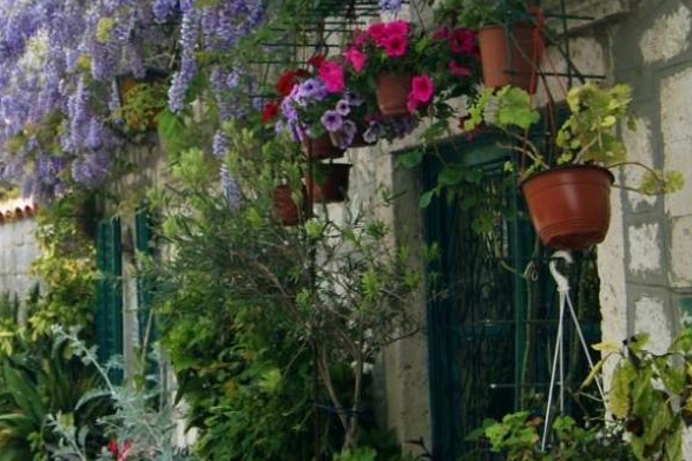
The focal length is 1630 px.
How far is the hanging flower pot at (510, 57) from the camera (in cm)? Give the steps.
Endpoints: (529, 20), (529, 94)
True span ≈ 22.0 cm
Apparent span = 94 - 20 = 74 px
Depth = focal length · true span / apparent span = 1630 · 22.0 / 74 = 484.6 cm
